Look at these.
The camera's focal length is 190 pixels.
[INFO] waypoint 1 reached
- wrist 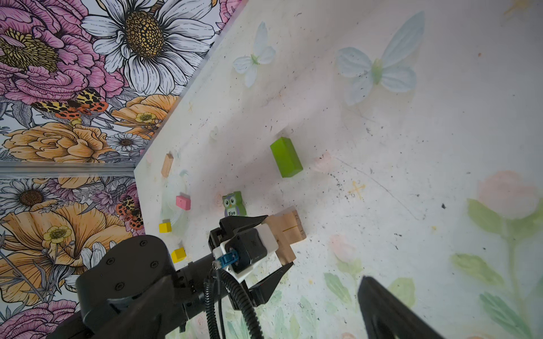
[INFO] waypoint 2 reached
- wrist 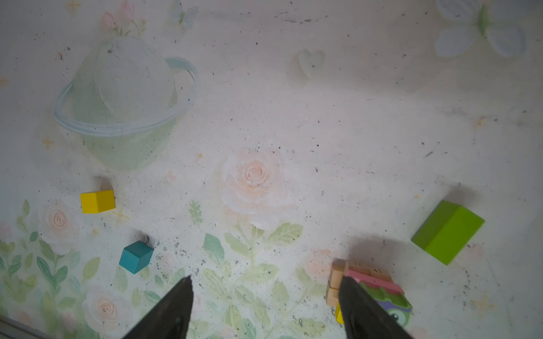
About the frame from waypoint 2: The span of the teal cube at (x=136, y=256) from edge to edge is 4.3 centimeters.
